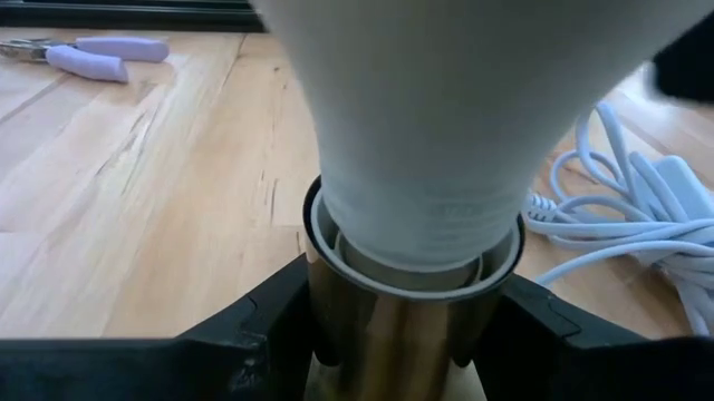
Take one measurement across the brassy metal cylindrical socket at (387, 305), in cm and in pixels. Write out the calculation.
Real size ≈ 3.7 cm
Opposite edges: (310, 289), (484, 326)
Apparent size = sqrt((484 - 310)^2 + (326 - 289)^2) = 178 px
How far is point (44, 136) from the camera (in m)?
0.22
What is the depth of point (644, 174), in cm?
15.9
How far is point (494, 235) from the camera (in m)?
0.06
